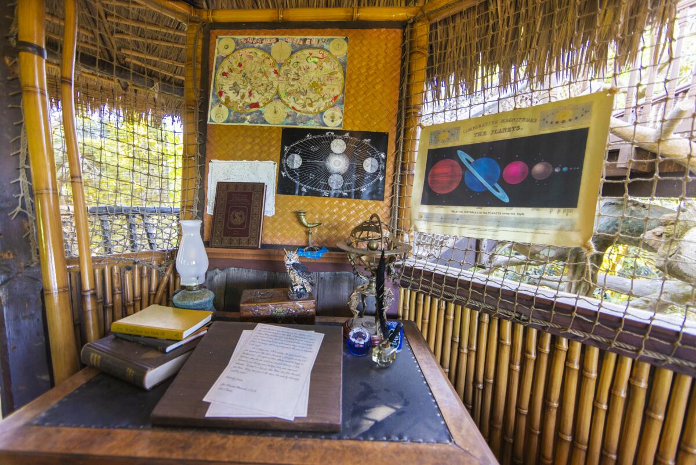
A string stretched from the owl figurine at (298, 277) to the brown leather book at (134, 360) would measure four hundred eighty millimetres.
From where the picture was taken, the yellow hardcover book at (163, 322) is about nine hundred forty-three millimetres away.
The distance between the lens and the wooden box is one thousand fifty-one millimetres.
